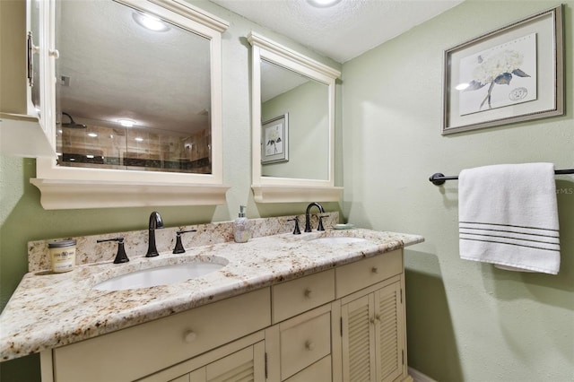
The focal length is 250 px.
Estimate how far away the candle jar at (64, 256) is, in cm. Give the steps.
Opposite edges: (62, 239), (62, 272)
Physical span ≈ 11.2 cm
Span in pixels = 272 - 239 = 33 px
Distance = focal length · physical span / span in pixels = 250 · 11.2 / 33 = 84.8 cm
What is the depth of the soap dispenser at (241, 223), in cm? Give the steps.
Opposite edges: (243, 205), (240, 242)
Physical span ≈ 19.0 cm
Span in pixels = √((243 - 240)² + (242 - 205)²) = 37 px
Distance = focal length · physical span / span in pixels = 250 · 19.0 / 37 = 128.4 cm
